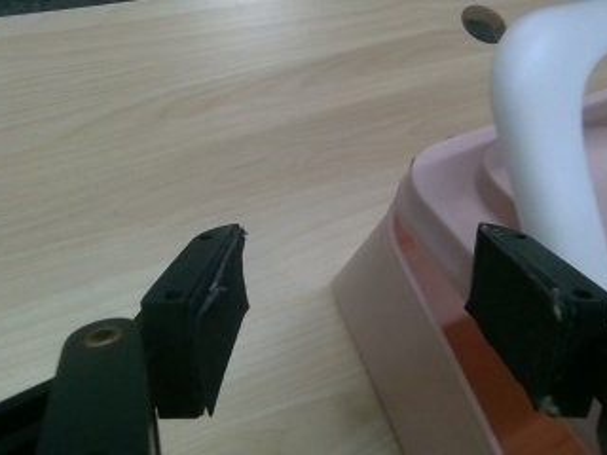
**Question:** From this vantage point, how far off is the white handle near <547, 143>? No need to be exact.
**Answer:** Around 0.12 metres

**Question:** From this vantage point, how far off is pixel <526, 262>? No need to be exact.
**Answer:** Around 0.08 metres

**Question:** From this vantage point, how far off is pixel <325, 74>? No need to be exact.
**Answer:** Around 0.34 metres

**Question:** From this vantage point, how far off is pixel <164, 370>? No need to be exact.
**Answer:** Around 0.07 metres

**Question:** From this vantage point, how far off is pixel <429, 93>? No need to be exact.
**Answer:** Around 0.36 metres

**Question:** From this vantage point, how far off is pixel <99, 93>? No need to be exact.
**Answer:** Around 0.31 metres

